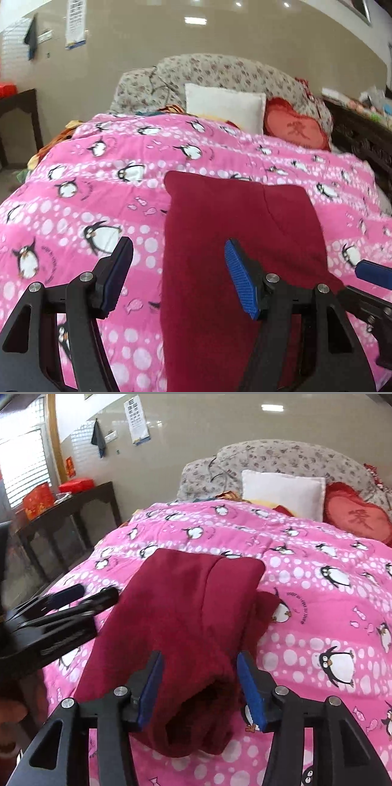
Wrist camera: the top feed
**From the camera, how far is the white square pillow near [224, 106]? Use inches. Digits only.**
30.8

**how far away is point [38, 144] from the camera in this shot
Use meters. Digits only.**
1.242

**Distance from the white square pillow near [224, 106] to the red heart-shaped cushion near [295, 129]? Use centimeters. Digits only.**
38.0

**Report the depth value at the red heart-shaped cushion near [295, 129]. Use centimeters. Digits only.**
80.1

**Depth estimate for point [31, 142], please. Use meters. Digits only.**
1.217

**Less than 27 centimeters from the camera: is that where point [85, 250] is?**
Yes

